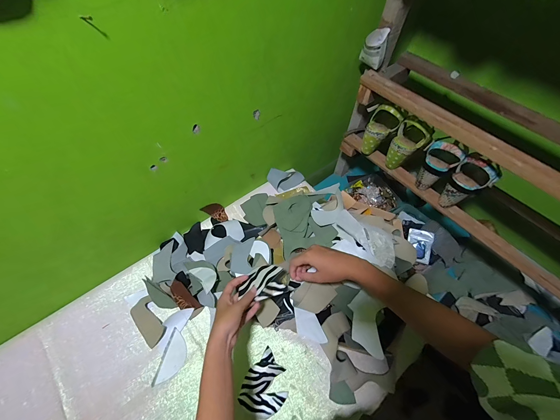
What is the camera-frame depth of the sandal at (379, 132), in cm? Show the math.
Opposite edges: (399, 108), (360, 151)
Actual size across the view ~ 16.0 cm
Size in the image = sqrt((399 - 360)**2 + (151 - 108)**2) = 58 px
Focal length ~ 250 px
Distance from the camera = focal length * actual size / size in the image = 250 * 16.0 / 58 = 69.0 cm
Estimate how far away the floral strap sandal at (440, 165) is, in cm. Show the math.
Opposite edges: (415, 183), (462, 145)
Actual size across the view ~ 15.4 cm
Size in the image = sqrt((462 - 415)**2 + (183 - 145)**2) = 60 px
Distance from the camera = focal length * actual size / size in the image = 250 * 15.4 / 60 = 64.2 cm
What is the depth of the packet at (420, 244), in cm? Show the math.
Opposite edges: (423, 230), (416, 261)
Actual size across the view ~ 10.0 cm
Size in the image = sqrt((423 - 416)**2 + (261 - 230)**2) = 32 px
Distance from the camera = focal length * actual size / size in the image = 250 * 10.0 / 32 = 78.1 cm
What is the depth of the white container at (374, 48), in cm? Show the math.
Opposite edges: (385, 27), (370, 68)
Actual size across the view ~ 10.9 cm
Size in the image = sqrt((385 - 370)**2 + (68 - 27)**2) = 44 px
Distance from the camera = focal length * actual size / size in the image = 250 * 10.9 / 44 = 61.9 cm
